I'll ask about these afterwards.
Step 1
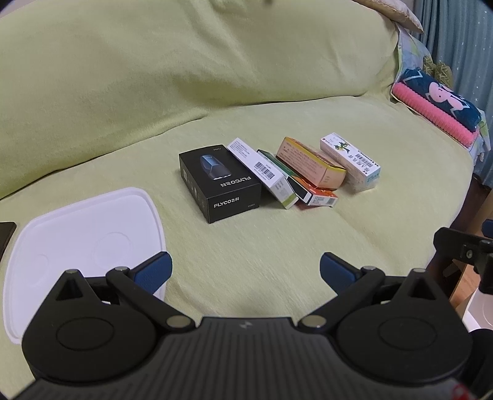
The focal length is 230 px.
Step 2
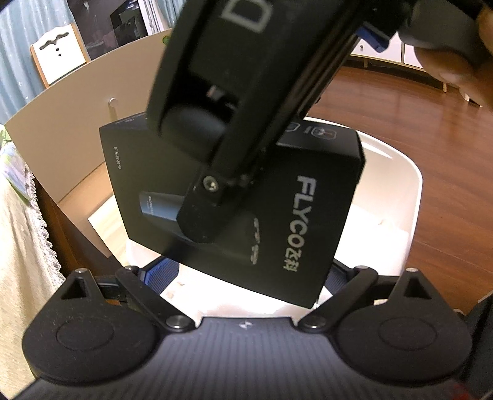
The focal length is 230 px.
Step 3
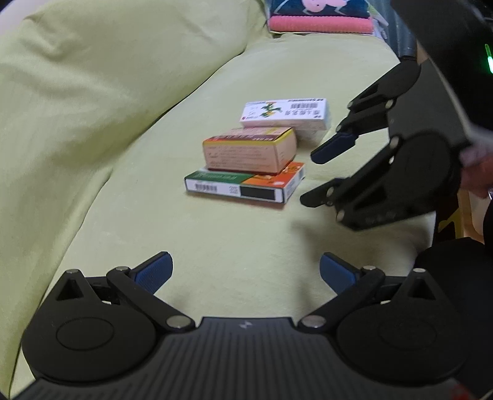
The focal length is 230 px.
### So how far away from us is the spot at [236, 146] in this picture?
27.6 cm

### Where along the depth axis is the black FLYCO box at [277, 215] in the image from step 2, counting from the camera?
8.4 cm

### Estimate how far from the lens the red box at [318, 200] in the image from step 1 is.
33.6 cm

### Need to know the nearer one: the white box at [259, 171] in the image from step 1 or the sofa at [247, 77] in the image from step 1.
The white box

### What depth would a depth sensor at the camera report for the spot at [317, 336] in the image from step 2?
5.2 cm

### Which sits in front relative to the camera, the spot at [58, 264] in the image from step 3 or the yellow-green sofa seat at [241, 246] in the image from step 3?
The yellow-green sofa seat at [241, 246] in the image from step 3

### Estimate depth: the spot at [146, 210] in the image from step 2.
11.5 cm

